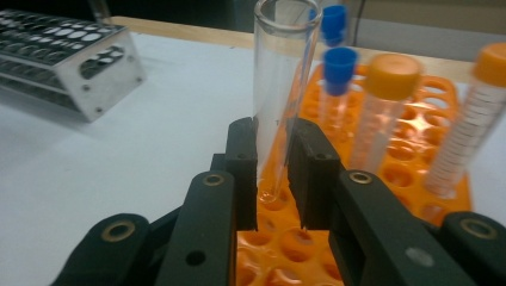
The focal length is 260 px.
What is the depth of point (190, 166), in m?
0.245
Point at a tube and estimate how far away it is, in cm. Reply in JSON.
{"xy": [482, 110], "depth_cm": 11.8}
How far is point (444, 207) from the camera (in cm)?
14.6
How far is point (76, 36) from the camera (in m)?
0.298
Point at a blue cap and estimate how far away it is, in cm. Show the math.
Pixel: (339, 56)
Edges: (340, 48), (340, 94)
Size in pixels = 94 - 48 = 46 px
Physical size ≈ 2.2 cm
Distance = focal length * physical size / size in pixels = 260 * 2.2 / 46 = 12.4 cm
